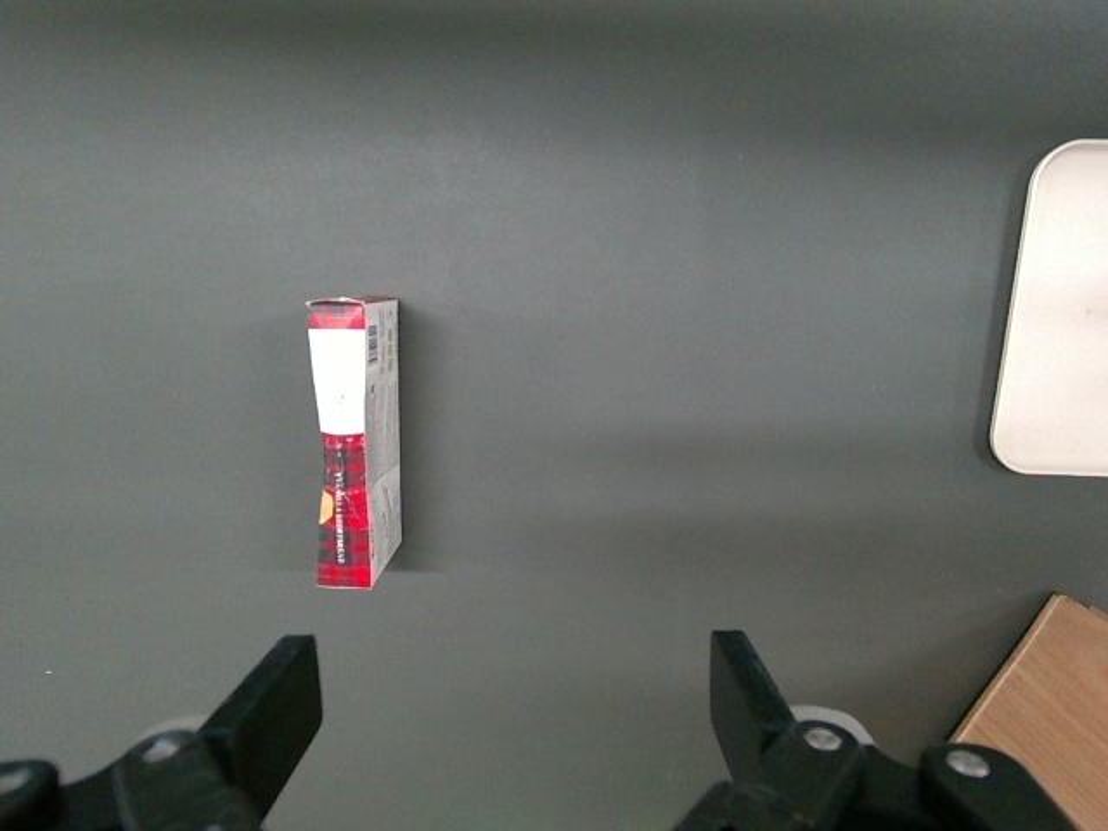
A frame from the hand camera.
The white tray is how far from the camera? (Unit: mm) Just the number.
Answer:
548
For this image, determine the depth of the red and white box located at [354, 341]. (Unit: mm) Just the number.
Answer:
441
